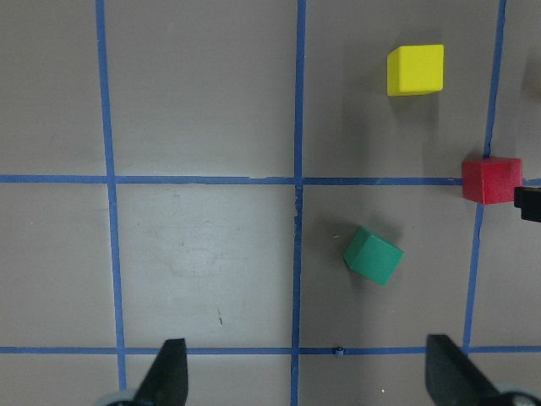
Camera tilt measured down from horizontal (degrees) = 80
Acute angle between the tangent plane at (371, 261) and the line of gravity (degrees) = 89
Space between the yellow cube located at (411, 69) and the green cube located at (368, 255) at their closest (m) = 0.162
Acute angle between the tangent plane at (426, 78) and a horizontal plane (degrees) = 1
